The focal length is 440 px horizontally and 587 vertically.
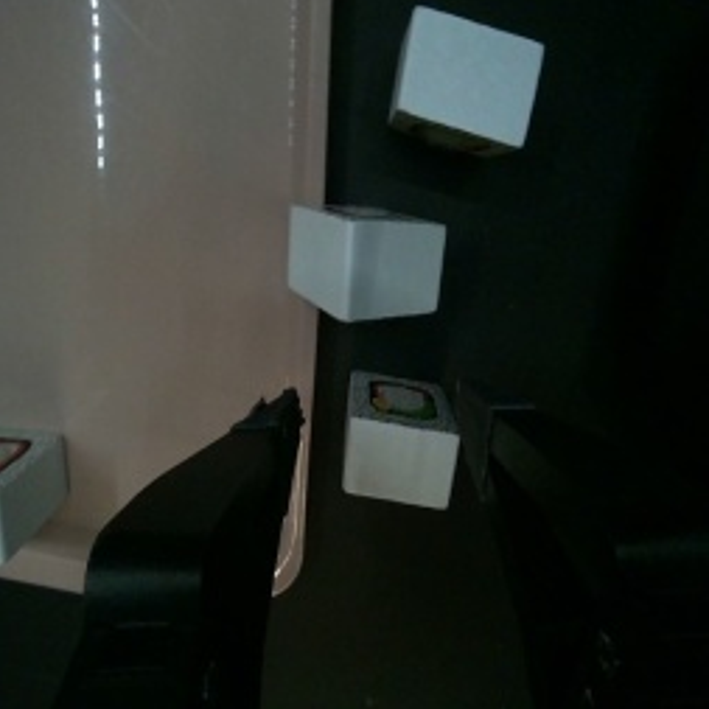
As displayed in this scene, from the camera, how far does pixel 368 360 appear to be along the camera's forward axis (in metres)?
0.20

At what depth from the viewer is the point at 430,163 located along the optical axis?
185mm

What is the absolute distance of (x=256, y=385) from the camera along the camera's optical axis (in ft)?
0.66

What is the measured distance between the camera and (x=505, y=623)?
0.744 feet

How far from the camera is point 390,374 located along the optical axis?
203 millimetres

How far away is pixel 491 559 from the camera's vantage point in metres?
0.22

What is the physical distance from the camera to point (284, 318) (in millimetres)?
195

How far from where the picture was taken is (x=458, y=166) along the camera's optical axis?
185 mm

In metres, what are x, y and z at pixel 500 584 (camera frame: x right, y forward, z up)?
(0.074, 0.222, -0.088)

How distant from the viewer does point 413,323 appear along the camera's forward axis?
198 mm

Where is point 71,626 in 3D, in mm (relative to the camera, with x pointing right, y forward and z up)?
(-158, 245, -114)

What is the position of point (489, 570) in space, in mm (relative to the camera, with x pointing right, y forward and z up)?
(68, 221, -82)
